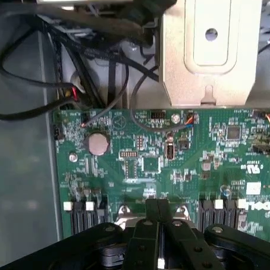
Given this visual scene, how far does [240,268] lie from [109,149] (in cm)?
14.5

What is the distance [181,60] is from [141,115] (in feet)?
0.305

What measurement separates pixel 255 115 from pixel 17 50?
19.3 cm

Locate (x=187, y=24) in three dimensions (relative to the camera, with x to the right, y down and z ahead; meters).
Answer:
(0.026, -0.054, 0.116)

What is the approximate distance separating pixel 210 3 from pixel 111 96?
0.125 m

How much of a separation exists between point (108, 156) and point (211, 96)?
0.398 feet

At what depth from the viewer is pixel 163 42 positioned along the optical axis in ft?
0.385

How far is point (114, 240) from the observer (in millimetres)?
98

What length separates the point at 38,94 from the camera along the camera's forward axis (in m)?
0.189

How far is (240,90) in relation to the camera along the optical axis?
0.394 ft

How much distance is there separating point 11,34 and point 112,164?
0.417 feet

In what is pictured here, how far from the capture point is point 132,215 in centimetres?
22.2

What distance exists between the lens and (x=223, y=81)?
0.392 ft

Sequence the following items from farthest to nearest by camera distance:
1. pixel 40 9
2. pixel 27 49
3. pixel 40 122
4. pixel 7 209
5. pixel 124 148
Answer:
pixel 124 148 > pixel 40 122 > pixel 27 49 > pixel 7 209 > pixel 40 9

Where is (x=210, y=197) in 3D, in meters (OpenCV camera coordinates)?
(0.071, 0.059, 0.218)

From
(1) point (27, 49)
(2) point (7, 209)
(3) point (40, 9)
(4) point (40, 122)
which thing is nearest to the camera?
(3) point (40, 9)

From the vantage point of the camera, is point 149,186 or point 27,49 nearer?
point 27,49

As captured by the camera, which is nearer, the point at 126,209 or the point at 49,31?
the point at 49,31

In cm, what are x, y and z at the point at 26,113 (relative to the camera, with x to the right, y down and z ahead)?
(-6.6, -1.3, 14.3)

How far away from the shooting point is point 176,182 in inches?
8.57

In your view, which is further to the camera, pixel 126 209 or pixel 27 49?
pixel 126 209

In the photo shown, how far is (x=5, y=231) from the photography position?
0.143 m

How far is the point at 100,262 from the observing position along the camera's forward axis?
0.096 m
